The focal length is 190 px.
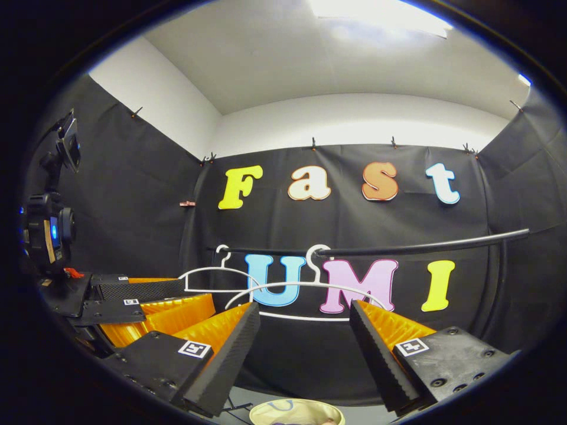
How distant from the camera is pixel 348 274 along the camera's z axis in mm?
713

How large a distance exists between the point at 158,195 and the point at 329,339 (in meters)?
1.255

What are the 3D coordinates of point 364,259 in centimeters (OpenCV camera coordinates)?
(33.6, 22.4, 71.8)

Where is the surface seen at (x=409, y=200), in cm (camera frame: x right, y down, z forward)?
(60.3, -7.2, 76.5)

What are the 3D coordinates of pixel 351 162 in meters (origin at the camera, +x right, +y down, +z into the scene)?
(0.368, -0.317, 0.951)

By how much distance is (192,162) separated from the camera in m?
1.227

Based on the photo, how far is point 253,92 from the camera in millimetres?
1855

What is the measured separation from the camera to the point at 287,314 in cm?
72.0

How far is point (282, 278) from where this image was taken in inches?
31.52

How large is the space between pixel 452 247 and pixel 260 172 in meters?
1.044

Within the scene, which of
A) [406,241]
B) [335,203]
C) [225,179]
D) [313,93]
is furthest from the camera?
[313,93]

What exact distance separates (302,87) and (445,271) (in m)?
2.340

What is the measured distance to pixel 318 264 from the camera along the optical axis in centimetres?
77.4

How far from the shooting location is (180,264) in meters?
0.976

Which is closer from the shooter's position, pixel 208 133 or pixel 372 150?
pixel 372 150

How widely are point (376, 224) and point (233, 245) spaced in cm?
72.2

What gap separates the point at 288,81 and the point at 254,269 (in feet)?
7.120

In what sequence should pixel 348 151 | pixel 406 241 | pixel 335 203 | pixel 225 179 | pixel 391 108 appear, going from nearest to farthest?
pixel 406 241 < pixel 335 203 < pixel 348 151 < pixel 225 179 < pixel 391 108

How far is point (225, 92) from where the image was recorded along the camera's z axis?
1.842 m

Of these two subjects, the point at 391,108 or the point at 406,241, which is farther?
the point at 391,108

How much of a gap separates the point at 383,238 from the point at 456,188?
57.2 cm

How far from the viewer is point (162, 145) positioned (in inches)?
37.80
